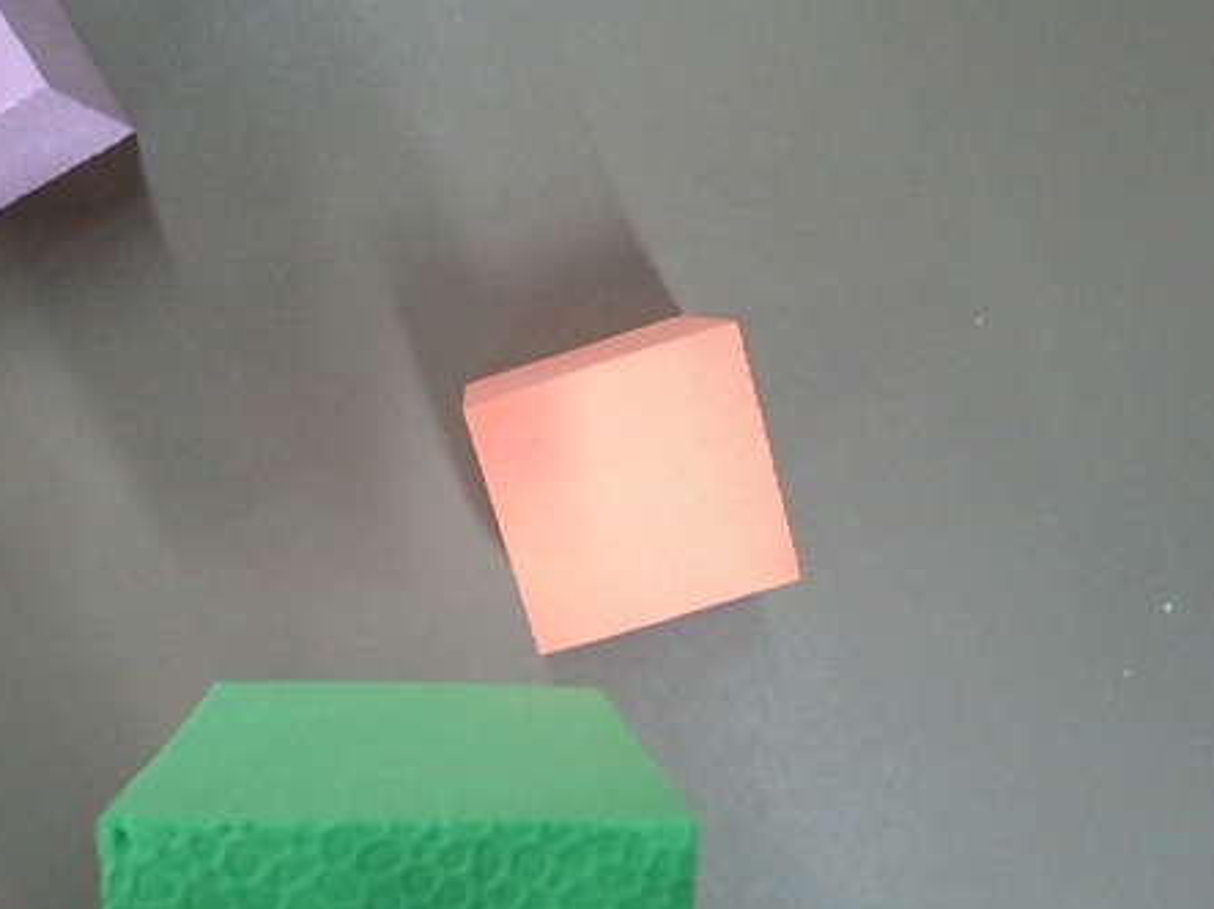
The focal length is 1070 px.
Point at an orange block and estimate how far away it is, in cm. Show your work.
Position in the image: (620, 447)
Endpoints: (499, 521), (767, 439)
Size in the image = sqrt((767 - 499)^2 + (521 - 439)^2) = 280 px
True size: about 6.1 cm
Depth = focal length * true size / size in the image = 1070 * 6.1 / 280 = 23.3 cm
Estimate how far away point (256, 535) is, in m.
0.296
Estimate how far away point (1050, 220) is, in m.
0.279
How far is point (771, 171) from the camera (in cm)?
27.7
